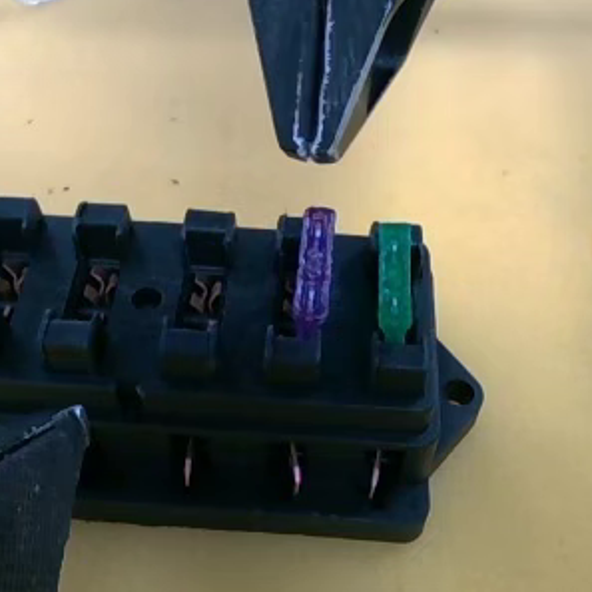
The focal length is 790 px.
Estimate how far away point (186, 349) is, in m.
0.111
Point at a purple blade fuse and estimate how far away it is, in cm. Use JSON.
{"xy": [311, 297], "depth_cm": 11.7}
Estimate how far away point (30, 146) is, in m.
0.186
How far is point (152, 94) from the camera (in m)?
0.198
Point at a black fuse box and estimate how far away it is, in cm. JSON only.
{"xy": [2, 311], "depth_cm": 11.9}
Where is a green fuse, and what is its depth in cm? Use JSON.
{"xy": [391, 234], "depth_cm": 12.8}
